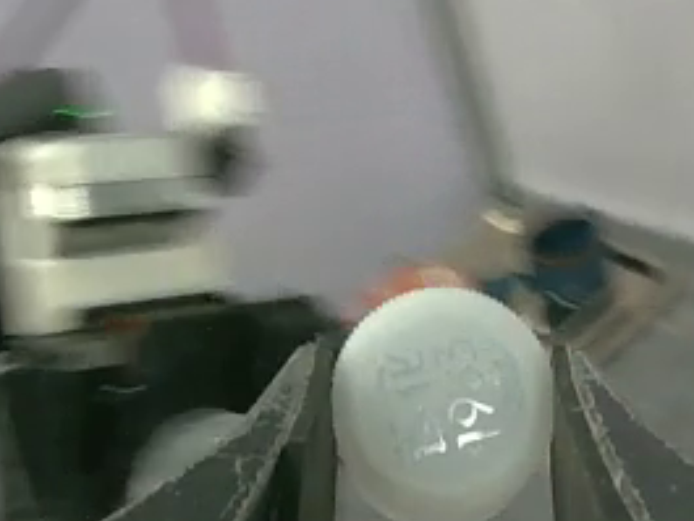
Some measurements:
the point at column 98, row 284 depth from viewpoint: 307 millimeters.
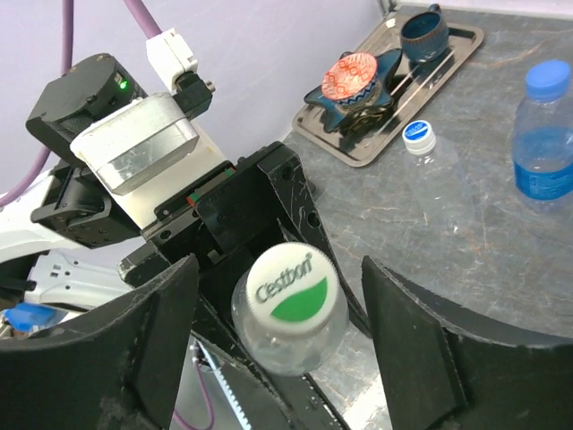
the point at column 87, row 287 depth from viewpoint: 461 millimeters.
